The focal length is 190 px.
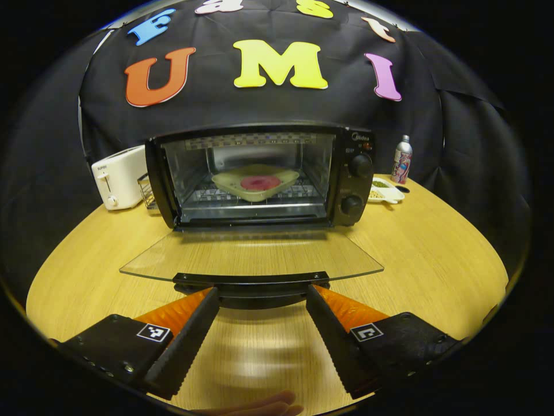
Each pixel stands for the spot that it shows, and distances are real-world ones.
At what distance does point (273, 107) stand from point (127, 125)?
1.666 ft

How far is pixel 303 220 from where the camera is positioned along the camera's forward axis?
10.73 inches

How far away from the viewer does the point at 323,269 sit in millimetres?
223

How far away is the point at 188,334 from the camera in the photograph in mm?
68

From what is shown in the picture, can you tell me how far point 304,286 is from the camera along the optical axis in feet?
0.477

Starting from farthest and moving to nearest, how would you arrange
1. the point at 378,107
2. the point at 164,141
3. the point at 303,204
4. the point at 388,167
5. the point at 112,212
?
the point at 388,167 > the point at 378,107 > the point at 112,212 > the point at 303,204 > the point at 164,141

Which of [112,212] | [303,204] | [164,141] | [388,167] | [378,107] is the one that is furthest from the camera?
[388,167]

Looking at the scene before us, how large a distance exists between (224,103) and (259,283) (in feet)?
1.829

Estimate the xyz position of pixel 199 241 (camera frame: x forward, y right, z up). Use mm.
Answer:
(268, -121, -60)

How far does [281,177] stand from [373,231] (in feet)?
0.657

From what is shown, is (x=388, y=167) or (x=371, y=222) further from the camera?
(x=388, y=167)

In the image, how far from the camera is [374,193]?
38.1 centimetres

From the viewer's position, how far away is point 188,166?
0.290m

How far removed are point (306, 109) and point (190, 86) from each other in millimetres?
383

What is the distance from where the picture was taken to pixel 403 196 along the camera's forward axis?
1.211 ft

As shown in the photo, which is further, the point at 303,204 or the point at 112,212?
the point at 112,212

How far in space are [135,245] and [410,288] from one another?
437mm

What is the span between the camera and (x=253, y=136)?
0.204 m

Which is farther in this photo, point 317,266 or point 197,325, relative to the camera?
point 317,266

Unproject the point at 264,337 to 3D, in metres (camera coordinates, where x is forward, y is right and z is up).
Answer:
(0.141, -0.010, -0.145)

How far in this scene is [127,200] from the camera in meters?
0.332

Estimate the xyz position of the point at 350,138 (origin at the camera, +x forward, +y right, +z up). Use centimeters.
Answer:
(19.9, 9.0, 9.5)

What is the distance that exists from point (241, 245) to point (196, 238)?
0.256 ft
